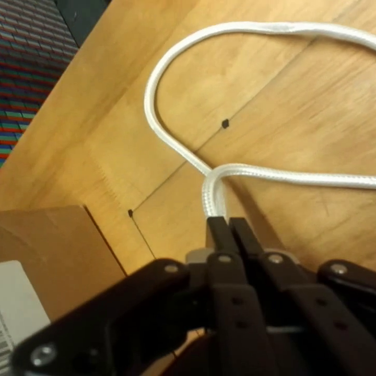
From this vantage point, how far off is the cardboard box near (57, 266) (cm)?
That's 24.6 centimetres.
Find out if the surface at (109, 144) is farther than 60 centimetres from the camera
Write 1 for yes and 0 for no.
0
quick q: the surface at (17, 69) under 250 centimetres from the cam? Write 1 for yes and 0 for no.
1
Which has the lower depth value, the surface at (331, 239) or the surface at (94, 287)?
Going with the surface at (331, 239).
